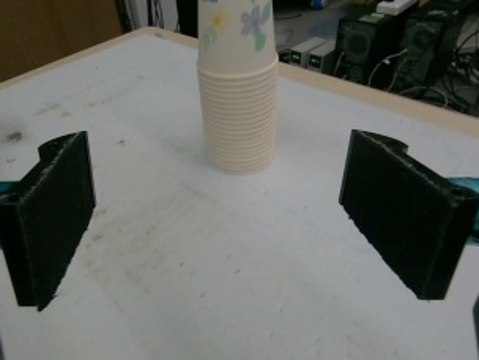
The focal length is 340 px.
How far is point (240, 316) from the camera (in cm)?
23.4
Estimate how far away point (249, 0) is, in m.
0.248
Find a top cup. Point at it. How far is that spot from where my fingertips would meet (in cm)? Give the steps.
Where the fingertips would meet: at (217, 190), depth ≈ 11.2 cm
Top cup: at (235, 16), depth ≈ 25.2 cm
Forward = object depth − fingertip depth = 25.2 − 11.2 = 14.0 cm
Right of the fingertips ≈ 2.5 cm
Down from the fingertips ≈ -12.0 cm
Distance = √(forward² + right² + down²) = √(14.0² + 2.5² + (-12.0)²) = 18.6 cm
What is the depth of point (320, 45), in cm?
176.1
